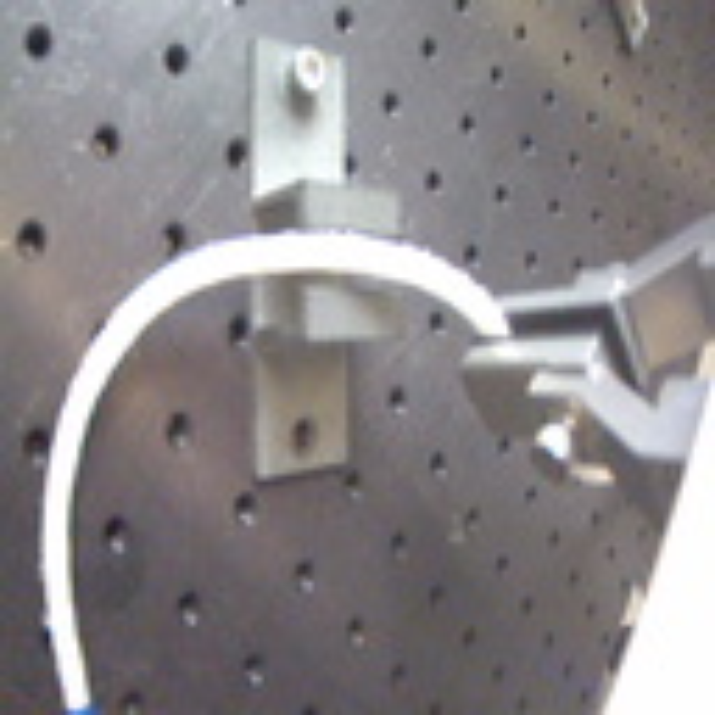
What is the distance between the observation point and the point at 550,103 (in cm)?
24.2

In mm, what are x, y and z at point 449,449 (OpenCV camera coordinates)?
(30, 23, 201)

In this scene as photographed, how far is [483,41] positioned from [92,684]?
208 mm

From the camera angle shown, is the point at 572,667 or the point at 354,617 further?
the point at 572,667

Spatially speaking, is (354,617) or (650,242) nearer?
(354,617)

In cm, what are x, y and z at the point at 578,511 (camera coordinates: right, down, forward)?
(9.9, 5.2, 25.5)

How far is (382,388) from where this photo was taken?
0.183 metres

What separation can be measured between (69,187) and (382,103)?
0.099 m

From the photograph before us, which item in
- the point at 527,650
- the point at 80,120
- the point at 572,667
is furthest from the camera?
the point at 572,667

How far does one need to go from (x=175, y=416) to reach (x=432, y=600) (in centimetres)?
10.8

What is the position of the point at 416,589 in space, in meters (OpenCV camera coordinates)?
(0.018, 0.058, 0.194)

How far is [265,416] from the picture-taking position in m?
0.154

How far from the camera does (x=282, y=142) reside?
6.12 inches

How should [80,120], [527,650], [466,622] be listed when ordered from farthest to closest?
[527,650]
[466,622]
[80,120]

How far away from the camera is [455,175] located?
201 millimetres

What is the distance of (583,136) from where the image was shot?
25.4 cm

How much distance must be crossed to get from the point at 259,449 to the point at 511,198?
12.6 cm

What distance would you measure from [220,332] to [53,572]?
0.062 m

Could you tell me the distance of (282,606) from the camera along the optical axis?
16.2cm

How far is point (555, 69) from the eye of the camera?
0.788ft

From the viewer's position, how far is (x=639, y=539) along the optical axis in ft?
0.987

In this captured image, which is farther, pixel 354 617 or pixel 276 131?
pixel 354 617

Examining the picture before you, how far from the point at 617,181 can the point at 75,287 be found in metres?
0.252
